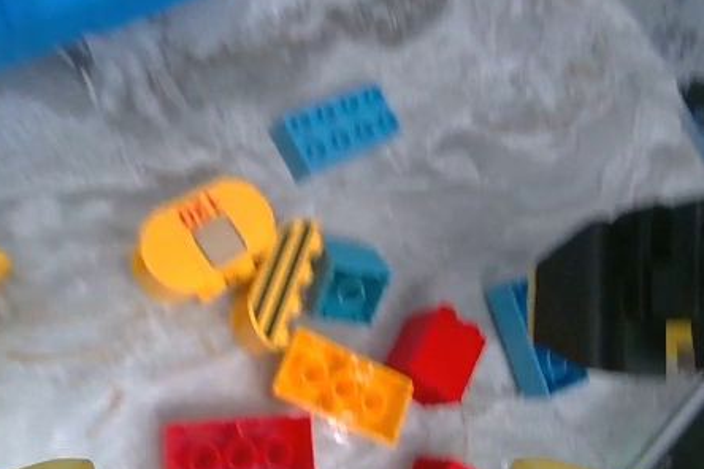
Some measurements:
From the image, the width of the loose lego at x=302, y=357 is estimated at 34 millimeters.
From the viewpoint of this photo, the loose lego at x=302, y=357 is 282 millimeters away.
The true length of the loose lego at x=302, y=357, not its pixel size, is 66 millimeters.
